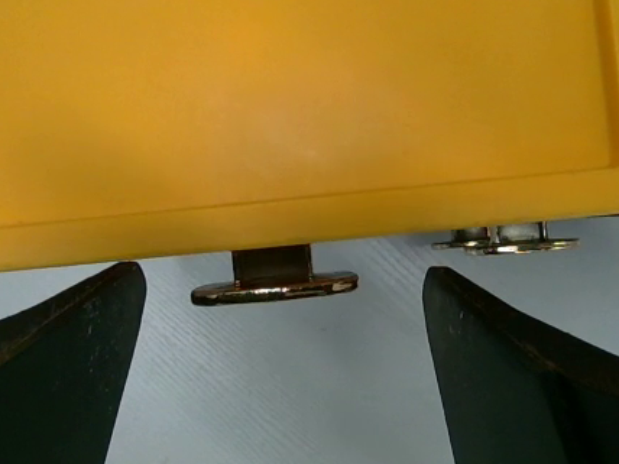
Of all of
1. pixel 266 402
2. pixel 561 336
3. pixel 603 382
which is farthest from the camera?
pixel 266 402

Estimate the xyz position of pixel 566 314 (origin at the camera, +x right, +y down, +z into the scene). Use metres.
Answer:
(0.148, 0.047, 0.327)

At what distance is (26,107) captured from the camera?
102mm

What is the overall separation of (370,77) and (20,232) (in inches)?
2.71

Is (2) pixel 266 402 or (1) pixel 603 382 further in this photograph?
(2) pixel 266 402

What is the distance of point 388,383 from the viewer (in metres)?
0.331

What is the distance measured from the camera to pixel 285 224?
3.92 inches

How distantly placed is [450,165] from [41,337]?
0.248 feet

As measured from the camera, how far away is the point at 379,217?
99 millimetres

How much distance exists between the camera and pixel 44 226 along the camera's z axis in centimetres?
10.1

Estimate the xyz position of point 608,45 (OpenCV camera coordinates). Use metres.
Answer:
(0.053, -0.033, 0.099)

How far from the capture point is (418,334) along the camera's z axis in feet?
1.085

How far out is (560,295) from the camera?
32.8 centimetres

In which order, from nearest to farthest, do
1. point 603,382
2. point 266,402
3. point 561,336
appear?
1. point 603,382
2. point 561,336
3. point 266,402

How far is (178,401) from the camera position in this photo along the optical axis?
33.5 centimetres

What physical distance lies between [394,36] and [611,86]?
3.9 cm

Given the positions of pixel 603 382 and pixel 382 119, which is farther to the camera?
pixel 382 119

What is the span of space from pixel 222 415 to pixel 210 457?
2.5 cm

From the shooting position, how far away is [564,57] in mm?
99

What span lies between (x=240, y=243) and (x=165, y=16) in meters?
0.044

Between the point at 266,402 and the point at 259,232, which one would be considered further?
the point at 266,402

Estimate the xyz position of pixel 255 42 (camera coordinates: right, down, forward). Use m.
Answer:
(-0.010, -0.034, 0.101)

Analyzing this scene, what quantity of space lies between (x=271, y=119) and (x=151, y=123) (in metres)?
0.022
